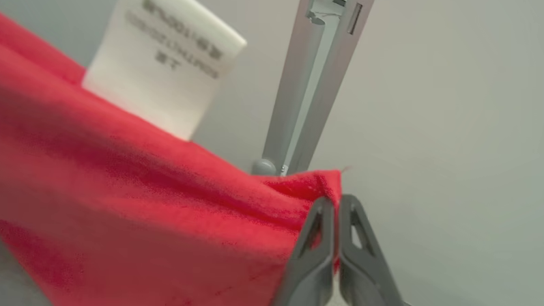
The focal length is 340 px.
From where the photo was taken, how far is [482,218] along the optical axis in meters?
0.473

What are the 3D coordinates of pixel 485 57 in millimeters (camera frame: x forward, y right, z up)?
(366, 247, 113)

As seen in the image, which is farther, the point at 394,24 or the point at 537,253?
the point at 537,253

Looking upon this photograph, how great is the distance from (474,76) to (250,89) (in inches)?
11.60

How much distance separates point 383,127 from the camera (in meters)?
0.456

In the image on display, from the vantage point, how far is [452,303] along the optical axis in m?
0.552

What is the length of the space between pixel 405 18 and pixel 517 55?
0.134 metres

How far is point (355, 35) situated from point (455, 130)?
0.594 feet

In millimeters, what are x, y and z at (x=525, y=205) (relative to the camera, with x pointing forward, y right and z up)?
(438, 369, -76)

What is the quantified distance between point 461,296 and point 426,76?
410 mm

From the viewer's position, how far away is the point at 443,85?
0.398 meters

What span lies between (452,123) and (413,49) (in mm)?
111

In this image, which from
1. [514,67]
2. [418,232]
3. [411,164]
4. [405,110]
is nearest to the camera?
[514,67]

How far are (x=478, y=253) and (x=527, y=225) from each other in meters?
0.090

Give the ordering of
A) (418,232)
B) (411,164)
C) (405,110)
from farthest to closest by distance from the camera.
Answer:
(418,232) → (411,164) → (405,110)

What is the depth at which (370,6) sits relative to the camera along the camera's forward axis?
38.8cm

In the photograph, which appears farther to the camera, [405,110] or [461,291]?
[461,291]

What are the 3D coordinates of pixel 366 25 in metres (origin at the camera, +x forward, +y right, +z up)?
(0.398, 0.113, 0.151)

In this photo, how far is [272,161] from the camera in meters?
0.557

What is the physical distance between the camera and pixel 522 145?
0.398 m

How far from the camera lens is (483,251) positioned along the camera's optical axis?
19.80 inches

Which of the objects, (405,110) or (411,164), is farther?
(411,164)

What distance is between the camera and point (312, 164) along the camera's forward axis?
530 millimetres
